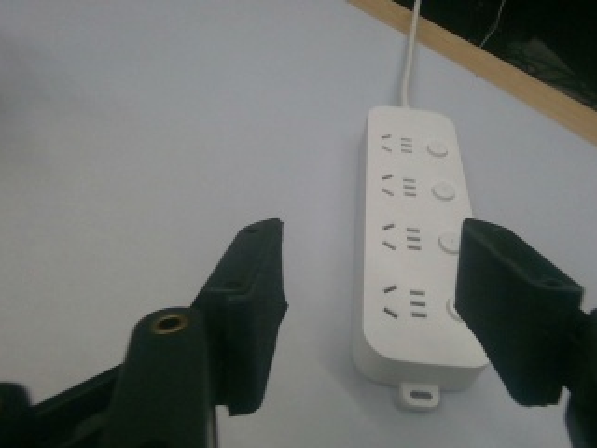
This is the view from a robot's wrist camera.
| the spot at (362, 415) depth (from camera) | 197 mm |
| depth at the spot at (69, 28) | 415 mm |
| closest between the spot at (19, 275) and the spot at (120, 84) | the spot at (19, 275) |
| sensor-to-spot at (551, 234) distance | 279 mm |
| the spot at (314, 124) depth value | 342 mm |
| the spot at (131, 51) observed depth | 396 mm |
